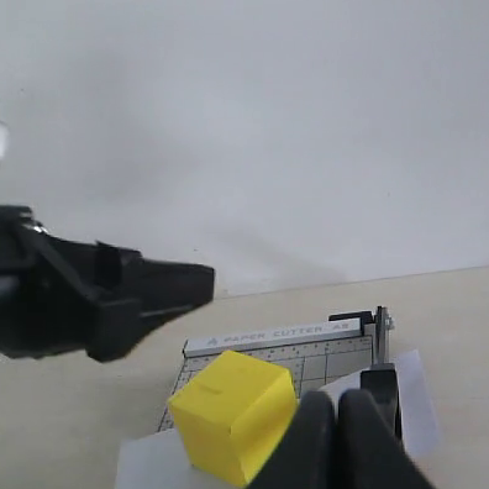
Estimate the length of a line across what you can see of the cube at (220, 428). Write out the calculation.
Physical span ≈ 8.5 cm
Edge pixels: (200, 469), (255, 359)
Apparent span = √((255 − 200)² + (469 − 359)²) = 123 px
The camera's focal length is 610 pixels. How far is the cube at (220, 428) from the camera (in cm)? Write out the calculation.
Depth = focal length × physical span / apparent span = 610 × 8.5 / 123 = 42.2 cm
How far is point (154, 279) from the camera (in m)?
0.30
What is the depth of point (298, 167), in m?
0.63
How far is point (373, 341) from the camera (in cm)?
53.2
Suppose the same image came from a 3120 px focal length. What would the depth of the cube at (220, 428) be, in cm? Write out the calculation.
Depth = focal length × physical span / apparent span = 3120 × 8.5 / 123 = 215.6 cm
